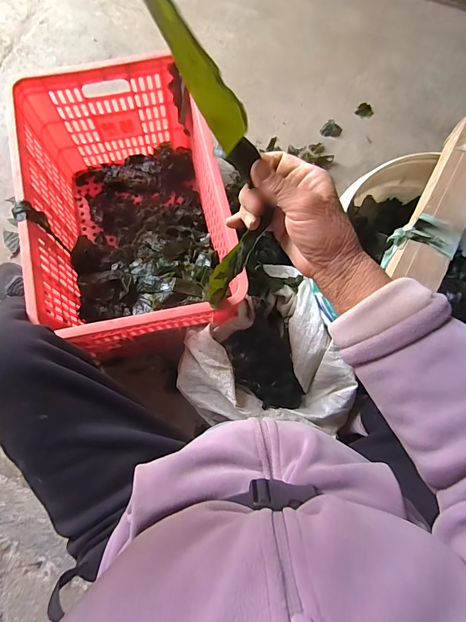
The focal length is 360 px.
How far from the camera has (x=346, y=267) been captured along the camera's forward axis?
297mm

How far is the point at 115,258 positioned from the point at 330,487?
2.063 feet

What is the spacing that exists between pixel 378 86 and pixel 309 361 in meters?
0.864

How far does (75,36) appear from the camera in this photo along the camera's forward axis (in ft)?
3.462

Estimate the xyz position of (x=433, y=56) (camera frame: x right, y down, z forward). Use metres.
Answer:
(0.585, -0.747, 1.102)

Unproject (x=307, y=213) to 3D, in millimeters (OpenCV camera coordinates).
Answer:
(57, -75, 287)

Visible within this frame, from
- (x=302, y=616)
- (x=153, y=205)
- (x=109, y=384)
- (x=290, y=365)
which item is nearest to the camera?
(x=302, y=616)

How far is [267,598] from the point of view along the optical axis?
173 millimetres

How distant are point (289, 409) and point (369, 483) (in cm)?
41.6

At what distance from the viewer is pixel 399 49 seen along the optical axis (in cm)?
110.0

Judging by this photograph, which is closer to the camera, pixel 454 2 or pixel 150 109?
pixel 150 109

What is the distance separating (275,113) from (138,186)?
44.3 centimetres

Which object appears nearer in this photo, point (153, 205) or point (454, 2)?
point (153, 205)

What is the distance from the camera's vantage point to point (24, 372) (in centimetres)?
41.3

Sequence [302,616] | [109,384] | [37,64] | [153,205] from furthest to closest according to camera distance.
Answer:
[37,64] → [153,205] → [109,384] → [302,616]

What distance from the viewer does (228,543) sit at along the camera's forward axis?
0.699 feet

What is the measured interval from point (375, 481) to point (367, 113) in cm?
103.3

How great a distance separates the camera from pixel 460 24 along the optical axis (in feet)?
3.716

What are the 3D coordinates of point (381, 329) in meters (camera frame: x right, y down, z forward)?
(0.113, 0.014, 0.285)

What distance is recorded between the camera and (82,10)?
1.070 metres

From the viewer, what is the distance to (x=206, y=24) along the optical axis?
1.094m

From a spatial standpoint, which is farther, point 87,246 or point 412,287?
point 87,246

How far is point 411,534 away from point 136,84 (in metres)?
0.840
